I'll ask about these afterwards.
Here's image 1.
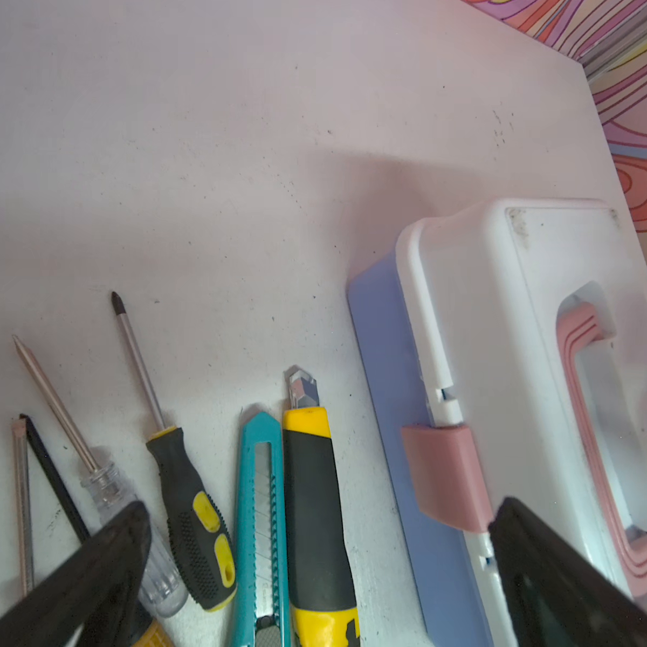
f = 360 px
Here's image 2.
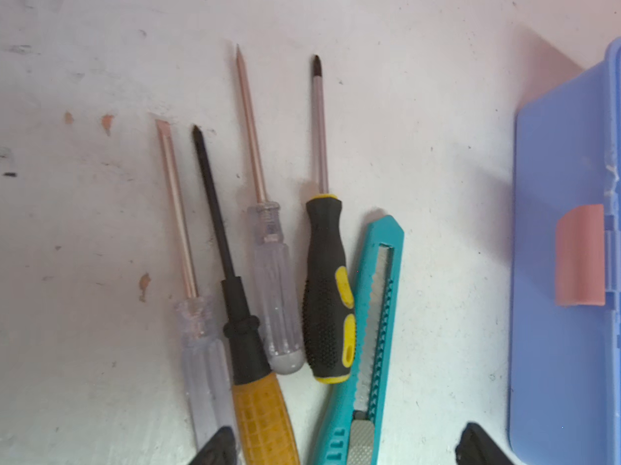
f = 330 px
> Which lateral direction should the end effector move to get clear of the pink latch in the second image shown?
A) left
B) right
A
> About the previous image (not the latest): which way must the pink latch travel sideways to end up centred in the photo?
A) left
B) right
A
